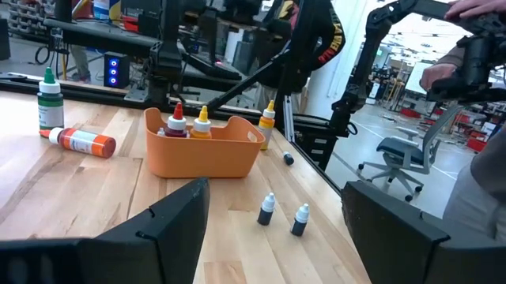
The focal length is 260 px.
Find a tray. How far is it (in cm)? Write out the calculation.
Pixel: (202, 150)
Opposite edges: (146, 142), (259, 148)
Apparent size = sqrt((259 - 146)^2 + (148 - 142)^2) = 113 px
Real size ≈ 18.7 cm
Distance = focal length * real size / apparent size = 260 * 18.7 / 113 = 43.0 cm
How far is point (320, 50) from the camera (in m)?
0.77
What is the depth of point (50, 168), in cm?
39.0
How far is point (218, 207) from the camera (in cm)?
39.5
